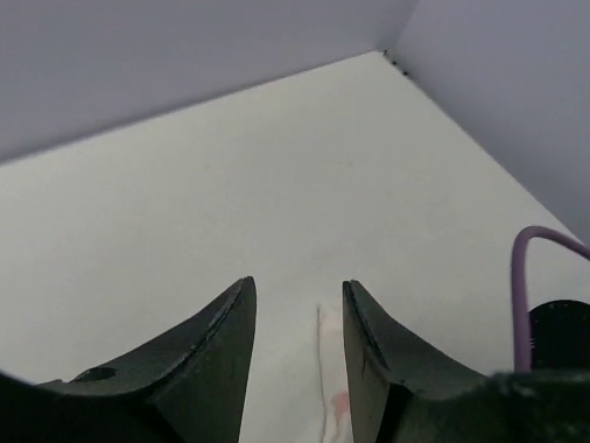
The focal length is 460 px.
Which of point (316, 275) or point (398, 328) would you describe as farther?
point (316, 275)

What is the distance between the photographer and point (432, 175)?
26.35 inches

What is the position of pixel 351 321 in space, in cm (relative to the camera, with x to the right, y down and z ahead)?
(1.4, 2.5, 11.2)

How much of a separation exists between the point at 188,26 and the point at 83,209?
0.214 metres

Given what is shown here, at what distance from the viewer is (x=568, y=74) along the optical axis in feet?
2.203

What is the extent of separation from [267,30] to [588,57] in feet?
1.517

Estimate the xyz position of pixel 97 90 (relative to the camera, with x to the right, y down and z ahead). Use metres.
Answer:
(-0.197, -0.131, 0.467)

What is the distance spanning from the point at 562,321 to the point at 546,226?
0.485 meters

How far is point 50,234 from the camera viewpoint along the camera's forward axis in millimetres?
431

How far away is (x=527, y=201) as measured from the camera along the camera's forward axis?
714mm

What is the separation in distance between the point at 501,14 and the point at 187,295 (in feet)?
2.092

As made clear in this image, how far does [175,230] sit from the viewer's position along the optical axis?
47.9cm

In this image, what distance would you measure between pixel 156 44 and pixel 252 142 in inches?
6.45

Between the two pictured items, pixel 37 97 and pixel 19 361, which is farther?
pixel 37 97

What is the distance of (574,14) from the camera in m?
0.636

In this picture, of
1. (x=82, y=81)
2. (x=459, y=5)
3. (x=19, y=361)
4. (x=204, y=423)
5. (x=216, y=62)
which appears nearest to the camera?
(x=204, y=423)

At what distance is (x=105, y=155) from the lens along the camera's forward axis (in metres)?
0.502

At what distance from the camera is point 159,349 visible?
0.288ft

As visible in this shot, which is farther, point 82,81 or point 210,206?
point 210,206

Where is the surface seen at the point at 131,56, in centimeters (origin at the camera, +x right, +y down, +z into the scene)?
(-16.1, -16.2, 46.1)

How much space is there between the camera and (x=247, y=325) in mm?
130

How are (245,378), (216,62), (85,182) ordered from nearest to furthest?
(245,378) → (85,182) → (216,62)

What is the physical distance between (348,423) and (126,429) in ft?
1.346
